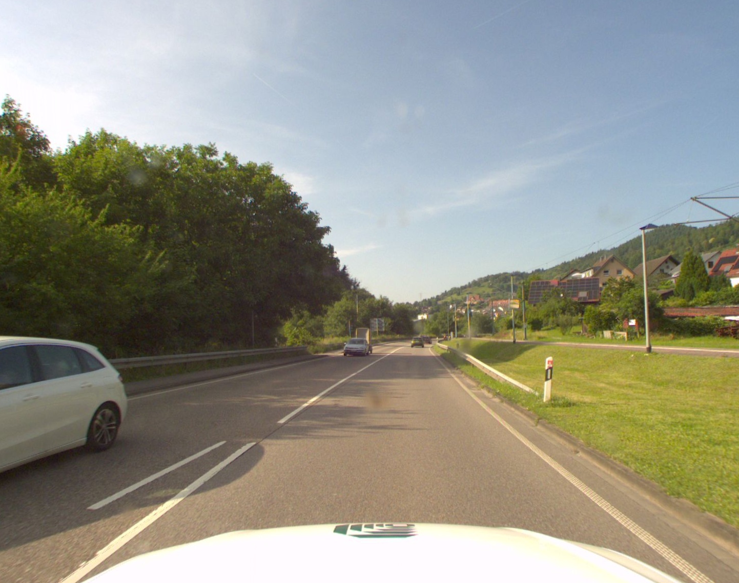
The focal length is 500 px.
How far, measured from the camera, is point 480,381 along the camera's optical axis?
15.9 metres

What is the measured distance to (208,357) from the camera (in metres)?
21.6

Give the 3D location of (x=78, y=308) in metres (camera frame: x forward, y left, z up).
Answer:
(14.87, 8.75, -0.53)

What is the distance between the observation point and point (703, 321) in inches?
1809

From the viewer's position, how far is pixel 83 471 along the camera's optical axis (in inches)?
220

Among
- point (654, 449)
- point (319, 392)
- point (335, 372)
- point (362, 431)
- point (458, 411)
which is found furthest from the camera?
point (335, 372)

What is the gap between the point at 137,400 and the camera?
24.2 feet

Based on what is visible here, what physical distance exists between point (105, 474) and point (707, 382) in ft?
46.3

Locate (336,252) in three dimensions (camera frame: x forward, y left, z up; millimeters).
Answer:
(36077, 2419, 2682)

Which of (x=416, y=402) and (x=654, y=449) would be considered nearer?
(x=654, y=449)

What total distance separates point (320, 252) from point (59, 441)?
27225 millimetres

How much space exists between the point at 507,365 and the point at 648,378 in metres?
9.27

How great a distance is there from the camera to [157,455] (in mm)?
6292

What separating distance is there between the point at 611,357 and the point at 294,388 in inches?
485

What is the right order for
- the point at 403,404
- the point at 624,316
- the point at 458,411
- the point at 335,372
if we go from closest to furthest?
the point at 458,411 < the point at 403,404 < the point at 335,372 < the point at 624,316

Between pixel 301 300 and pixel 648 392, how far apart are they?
2791 cm

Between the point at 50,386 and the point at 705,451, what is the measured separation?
24.8ft

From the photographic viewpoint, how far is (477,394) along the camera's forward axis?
1319cm

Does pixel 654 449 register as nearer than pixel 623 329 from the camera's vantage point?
Yes

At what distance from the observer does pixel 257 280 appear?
2877cm

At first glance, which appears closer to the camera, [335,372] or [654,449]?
[654,449]

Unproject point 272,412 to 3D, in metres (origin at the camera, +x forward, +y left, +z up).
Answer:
(10.09, 2.01, -2.47)

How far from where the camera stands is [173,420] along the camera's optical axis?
9.14 meters
